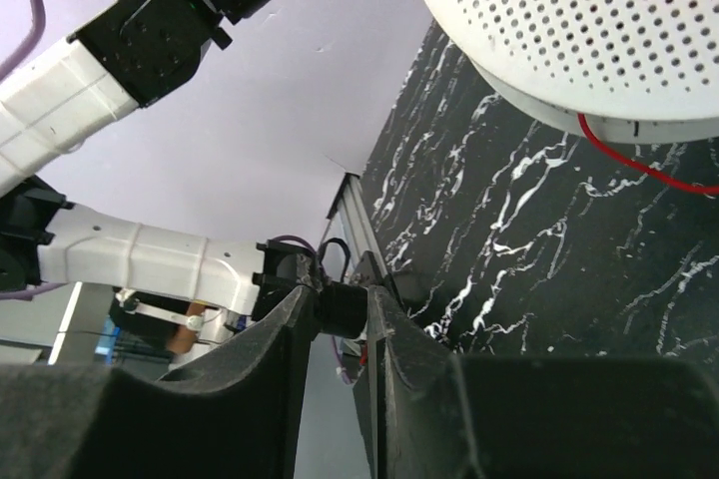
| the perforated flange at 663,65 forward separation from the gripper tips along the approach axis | 46 mm |
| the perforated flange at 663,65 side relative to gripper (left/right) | Right |
